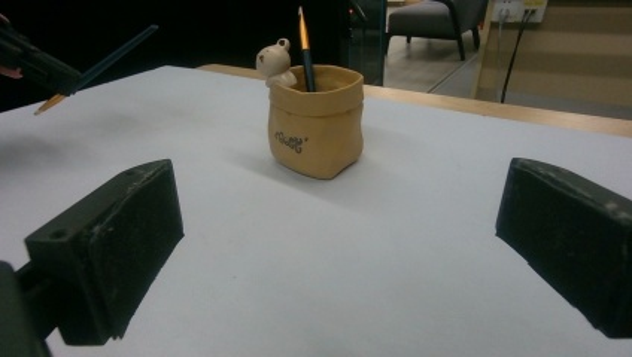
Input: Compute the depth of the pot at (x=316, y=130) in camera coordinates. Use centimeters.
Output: 25.0
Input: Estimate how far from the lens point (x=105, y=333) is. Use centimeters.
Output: 6.2
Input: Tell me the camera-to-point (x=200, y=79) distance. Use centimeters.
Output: 55.8
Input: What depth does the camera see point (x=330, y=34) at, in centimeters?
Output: 148.4
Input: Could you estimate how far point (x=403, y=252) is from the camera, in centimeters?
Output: 20.1
